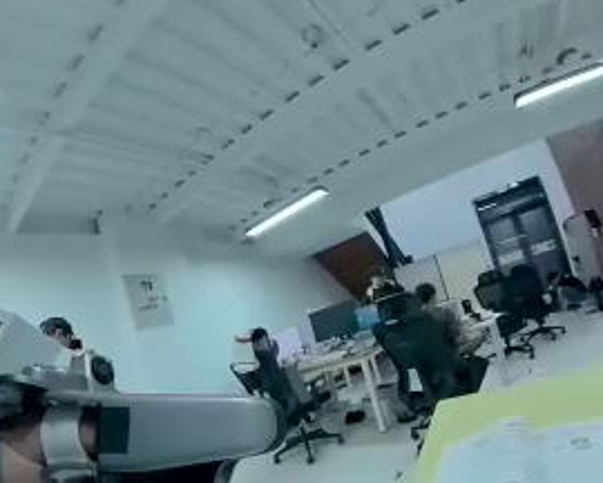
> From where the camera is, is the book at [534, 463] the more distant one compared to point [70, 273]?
no
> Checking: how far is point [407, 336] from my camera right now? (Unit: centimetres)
207.7
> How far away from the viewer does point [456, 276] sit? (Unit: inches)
230.4
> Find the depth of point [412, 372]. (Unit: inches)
82.2
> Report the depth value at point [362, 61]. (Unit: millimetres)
2564
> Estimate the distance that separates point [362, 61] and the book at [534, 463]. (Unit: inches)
108.9
